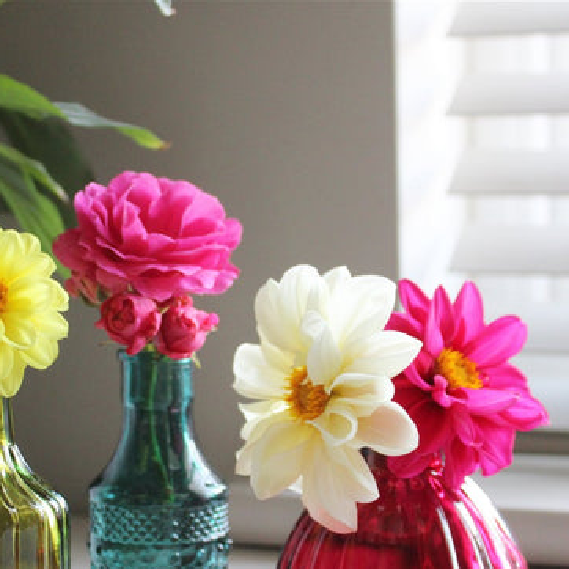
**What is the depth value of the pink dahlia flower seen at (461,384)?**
77 centimetres.

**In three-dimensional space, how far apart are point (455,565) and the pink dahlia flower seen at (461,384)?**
7 centimetres.

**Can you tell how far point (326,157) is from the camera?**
105 centimetres.

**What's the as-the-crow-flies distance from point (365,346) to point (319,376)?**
2 centimetres.

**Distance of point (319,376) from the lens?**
76 centimetres.

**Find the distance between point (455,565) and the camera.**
76 centimetres.

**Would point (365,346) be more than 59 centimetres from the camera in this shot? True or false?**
True.

